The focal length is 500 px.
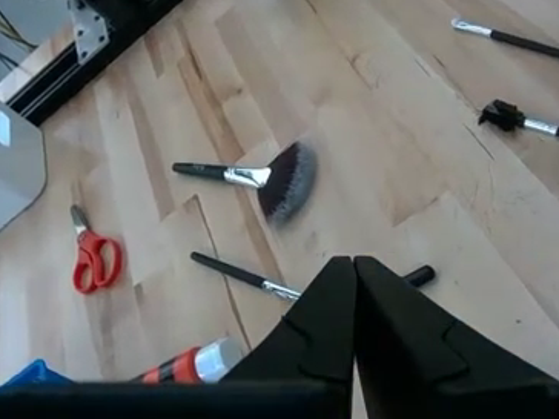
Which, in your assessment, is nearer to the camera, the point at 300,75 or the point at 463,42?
the point at 463,42

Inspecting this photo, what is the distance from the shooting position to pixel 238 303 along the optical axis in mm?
378

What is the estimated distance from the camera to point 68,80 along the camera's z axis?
63.2cm

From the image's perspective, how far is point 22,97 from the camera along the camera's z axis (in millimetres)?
679

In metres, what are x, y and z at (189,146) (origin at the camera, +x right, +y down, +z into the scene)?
(-0.085, -0.061, 0.482)

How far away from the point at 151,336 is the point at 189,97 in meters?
0.24

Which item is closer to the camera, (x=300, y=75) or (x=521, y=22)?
(x=521, y=22)

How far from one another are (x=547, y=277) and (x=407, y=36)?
22.1cm

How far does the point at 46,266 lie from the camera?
52.7 cm

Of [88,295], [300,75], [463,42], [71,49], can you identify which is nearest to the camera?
[463,42]

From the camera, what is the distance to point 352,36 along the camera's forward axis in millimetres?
425

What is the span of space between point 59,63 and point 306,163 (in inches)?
17.63

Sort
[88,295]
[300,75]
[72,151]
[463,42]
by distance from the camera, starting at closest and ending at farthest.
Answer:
[463,42] → [300,75] → [88,295] → [72,151]

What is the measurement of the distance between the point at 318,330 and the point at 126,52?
0.62 meters

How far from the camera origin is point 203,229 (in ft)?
1.40

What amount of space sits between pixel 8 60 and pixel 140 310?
3283mm

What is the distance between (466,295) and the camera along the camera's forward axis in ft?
0.95

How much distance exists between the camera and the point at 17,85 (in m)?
0.74

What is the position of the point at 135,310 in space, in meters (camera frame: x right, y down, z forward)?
(-0.121, 0.085, 0.432)

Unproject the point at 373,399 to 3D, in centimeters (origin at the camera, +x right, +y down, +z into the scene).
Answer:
(1.7, 3.3, 8.7)

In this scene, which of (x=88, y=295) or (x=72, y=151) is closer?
(x=88, y=295)

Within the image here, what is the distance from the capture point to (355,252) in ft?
1.12

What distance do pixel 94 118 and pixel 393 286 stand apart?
1.885 ft
